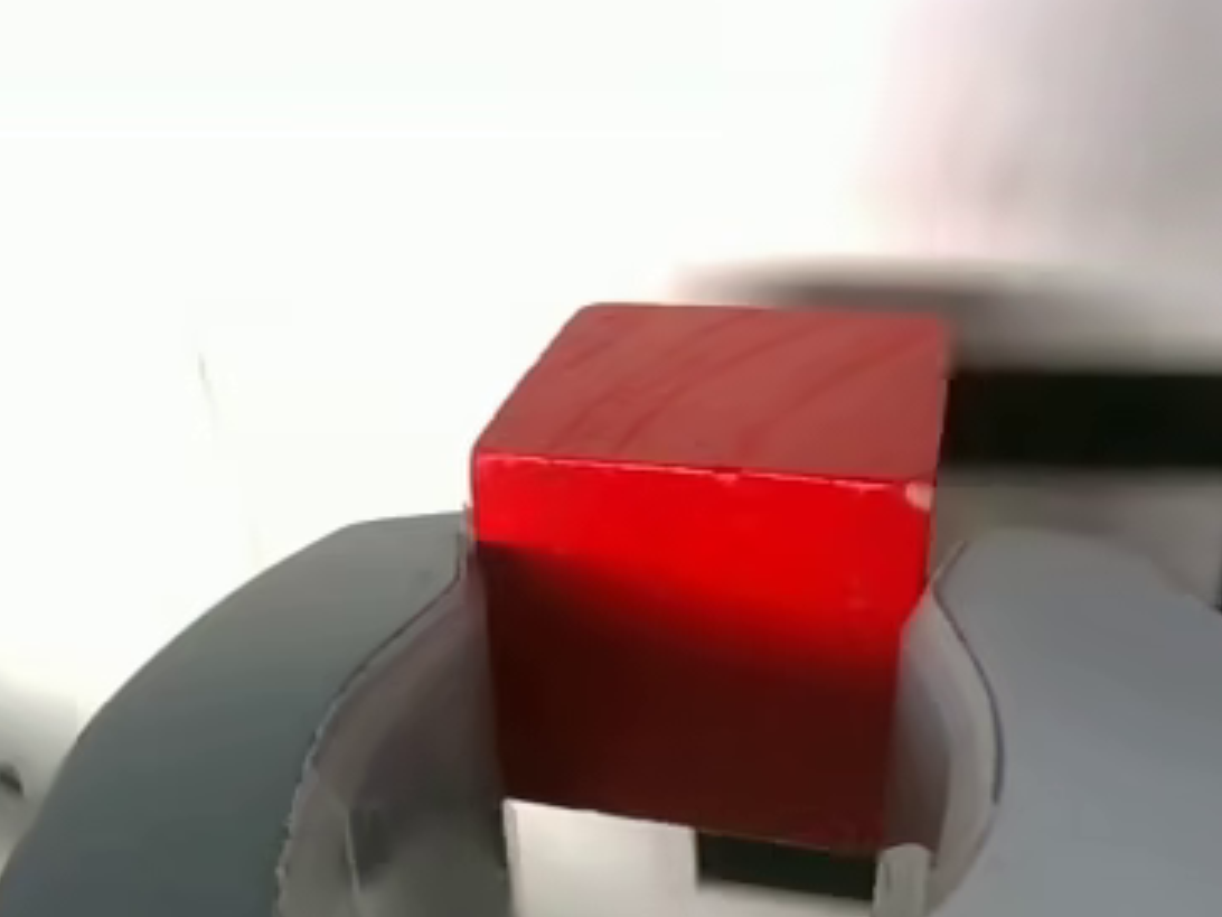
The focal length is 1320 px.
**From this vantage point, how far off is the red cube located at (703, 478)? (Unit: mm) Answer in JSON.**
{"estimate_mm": 108}

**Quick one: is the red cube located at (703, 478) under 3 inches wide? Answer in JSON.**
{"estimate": true}

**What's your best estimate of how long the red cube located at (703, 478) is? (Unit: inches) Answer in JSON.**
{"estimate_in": 2.1}

